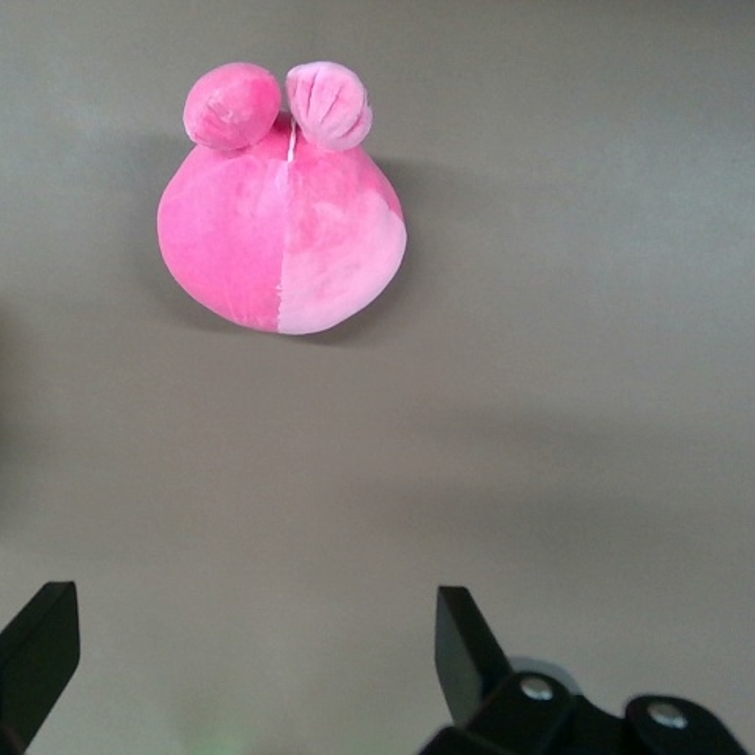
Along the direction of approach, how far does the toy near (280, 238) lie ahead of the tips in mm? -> Around 246 mm to go.
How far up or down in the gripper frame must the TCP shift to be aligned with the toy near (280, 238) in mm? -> 124 mm up in the tool frame.
